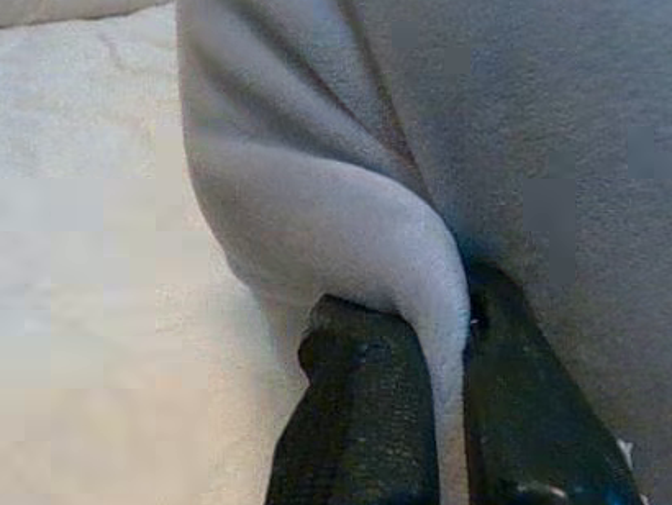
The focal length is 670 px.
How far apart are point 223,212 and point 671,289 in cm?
6.5

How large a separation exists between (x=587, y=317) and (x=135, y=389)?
37.5 centimetres

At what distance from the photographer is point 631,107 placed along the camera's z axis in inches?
3.04

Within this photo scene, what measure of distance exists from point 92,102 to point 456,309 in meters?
0.808

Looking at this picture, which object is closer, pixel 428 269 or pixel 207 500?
pixel 428 269

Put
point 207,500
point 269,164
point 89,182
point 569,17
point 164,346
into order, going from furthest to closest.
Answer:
point 89,182
point 164,346
point 207,500
point 269,164
point 569,17

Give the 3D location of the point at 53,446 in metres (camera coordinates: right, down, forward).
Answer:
(-0.158, 0.109, 0.388)

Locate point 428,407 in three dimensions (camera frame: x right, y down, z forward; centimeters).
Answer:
(0.9, 1.6, 6.8)

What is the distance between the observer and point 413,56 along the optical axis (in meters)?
0.090

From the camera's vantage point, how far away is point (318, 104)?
98mm

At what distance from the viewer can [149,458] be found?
37.5 centimetres

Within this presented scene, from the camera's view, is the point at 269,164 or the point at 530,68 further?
the point at 269,164

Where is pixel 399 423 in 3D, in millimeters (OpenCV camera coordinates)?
(6, 17, 66)

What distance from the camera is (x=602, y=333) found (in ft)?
0.280

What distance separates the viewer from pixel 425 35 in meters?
0.088

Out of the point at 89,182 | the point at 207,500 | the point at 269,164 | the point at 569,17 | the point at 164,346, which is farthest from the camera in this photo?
the point at 89,182

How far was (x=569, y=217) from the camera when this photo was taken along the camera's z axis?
84mm

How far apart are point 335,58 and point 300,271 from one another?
0.030 m

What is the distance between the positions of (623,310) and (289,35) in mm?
59

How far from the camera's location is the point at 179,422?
15.53 inches

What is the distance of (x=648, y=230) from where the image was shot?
0.080 metres

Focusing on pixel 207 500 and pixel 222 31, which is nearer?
pixel 222 31
